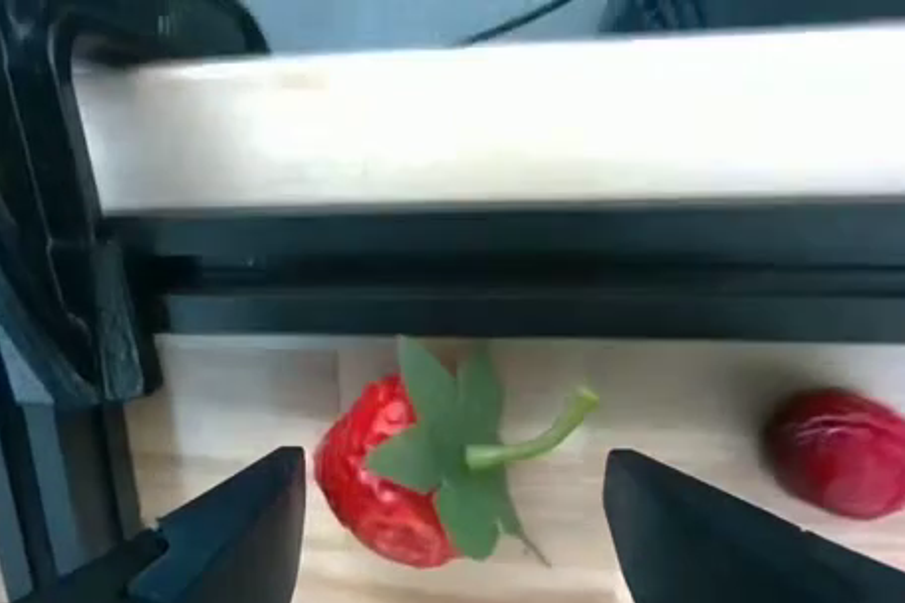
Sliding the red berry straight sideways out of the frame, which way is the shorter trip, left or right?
right
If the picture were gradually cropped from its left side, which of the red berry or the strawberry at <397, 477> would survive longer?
the red berry
